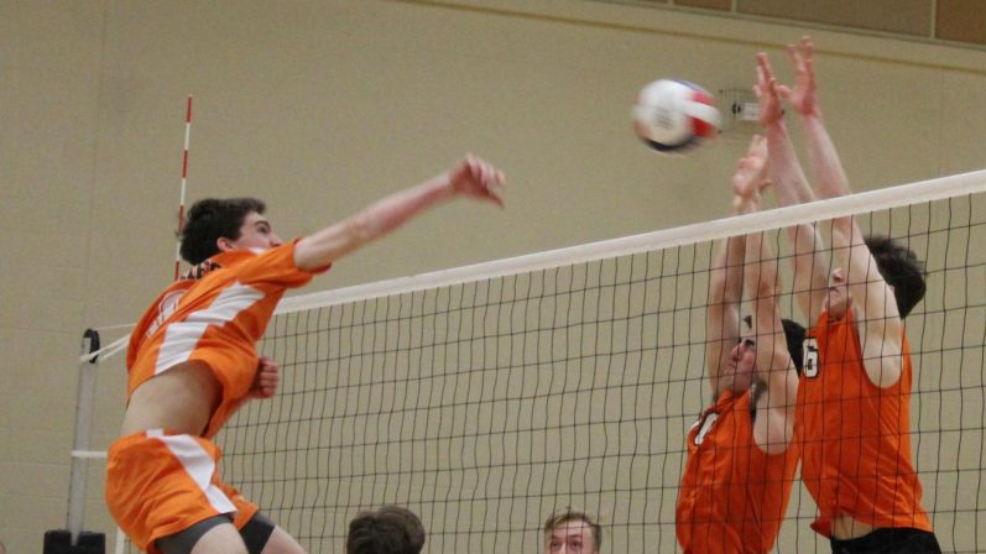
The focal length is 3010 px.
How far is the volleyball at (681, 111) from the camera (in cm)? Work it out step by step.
Endpoints: (631, 115), (721, 115)
Actual size ≈ 35.4 cm
Size in pixels = 721 - 631 = 90 px
Depth = focal length × actual size / size in pixels = 3010 × 35.4 / 90 = 1183.9 cm
